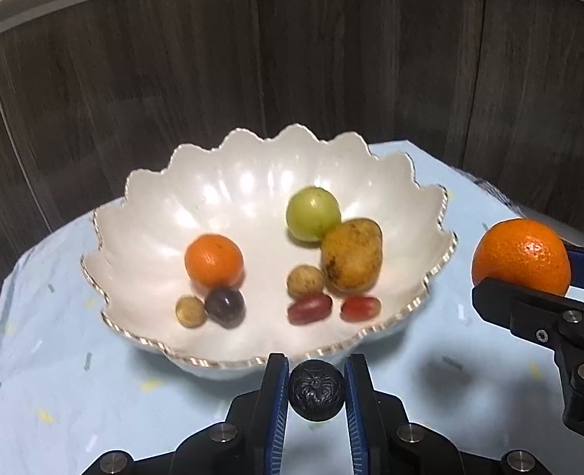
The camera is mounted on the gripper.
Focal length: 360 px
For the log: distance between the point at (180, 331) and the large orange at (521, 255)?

From the point at (180, 331) to the large orange at (521, 255) it is 8.7 inches.

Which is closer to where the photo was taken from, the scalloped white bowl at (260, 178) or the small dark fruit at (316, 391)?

Between the scalloped white bowl at (260, 178) and the small dark fruit at (316, 391), the one closer to the camera is the small dark fruit.

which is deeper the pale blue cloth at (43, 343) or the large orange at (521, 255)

Comparing the large orange at (521, 255) and the pale blue cloth at (43, 343), the more distant object is the pale blue cloth.

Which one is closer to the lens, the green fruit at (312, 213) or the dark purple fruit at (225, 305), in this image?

Comparing how far the green fruit at (312, 213) and the dark purple fruit at (225, 305) are from the camera, the nearer is the dark purple fruit.

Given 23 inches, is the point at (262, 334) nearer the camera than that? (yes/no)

Yes.

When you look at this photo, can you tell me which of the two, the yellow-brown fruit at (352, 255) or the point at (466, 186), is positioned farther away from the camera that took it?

From the camera's viewpoint, the farther of the yellow-brown fruit at (352, 255) and the point at (466, 186) is the point at (466, 186).

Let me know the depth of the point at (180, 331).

From where the picture was taken, the point at (180, 331) is about 9.7 inches away.

